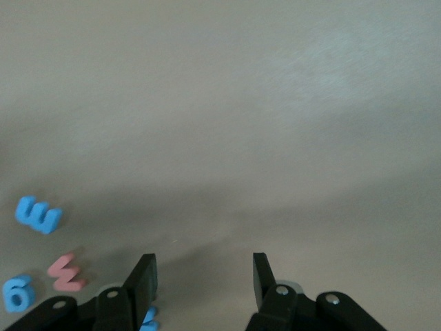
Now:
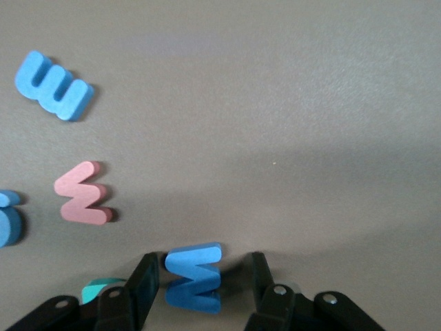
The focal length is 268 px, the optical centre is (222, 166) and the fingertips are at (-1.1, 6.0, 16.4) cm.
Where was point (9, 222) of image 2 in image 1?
[28, 294]
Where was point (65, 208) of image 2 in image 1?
[55, 284]
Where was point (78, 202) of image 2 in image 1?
[62, 280]
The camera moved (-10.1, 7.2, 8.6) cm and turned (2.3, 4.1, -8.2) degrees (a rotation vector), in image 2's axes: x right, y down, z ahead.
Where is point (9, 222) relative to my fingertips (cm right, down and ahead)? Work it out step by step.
In image 1: (28, 294)
Lens distortion: small
Corrected for the turn = (28, 294) rotated by (-2.3, -4.1, 8.2) degrees = (-26, 283)
Disparity in y = 283 - 222 = 61 px
Pixels from centre = 283 - 166 = 117 px
Depth = (focal length · move down - pixels from centre · move ahead) / disparity = (268 · 7.2 - 117 · 8.6) / 61 = (1929.6 - 1006.2) / 61 = 923.4 / 61 = 15.1 cm
Right of the camera = (x - centre x) · depth / focal length = (9 - 222) · 15.1 / 268 = -12.0 cm
Down from the camera = (y - centre y) · depth / focal length = (222 - 166) · 15.1 / 268 = 3.2 cm
Offset = (right, down, depth) - fingertips = (-12.0, 3.2, 15.1) - (-1.1, 6.0, 16.4) = (-10.9, -2.8, -1.3) cm
Between the fingers? no
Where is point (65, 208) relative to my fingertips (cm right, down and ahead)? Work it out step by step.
In image 1: (55, 284)
Lens distortion: small
Corrected for the turn = (55, 284) rotated by (-2.3, -4.1, 8.2) degrees = (6, 275)
Disparity in y = 275 - 208 = 67 px
Pixels from centre = 275 - 166 = 109 px
Depth = (focal length · move down - pixels from centre · move ahead) / disparity = (268 · 7.2 - 109 · 8.6) / 67 = (1929.6 - 937.4) / 67 = 992.2 / 67 = 14.8 cm
Right of the camera = (x - centre x) · depth / focal length = (65 - 222) · 14.8 / 268 = -8.7 cm
Down from the camera = (y - centre y) · depth / focal length = (208 - 166) · 14.8 / 268 = 2.3 cm
Offset = (right, down, depth) - fingertips = (-8.7, 2.3, 14.8) - (-1.1, 6.0, 16.4) = (-7.6, -3.7, -1.6) cm
Between the fingers? no
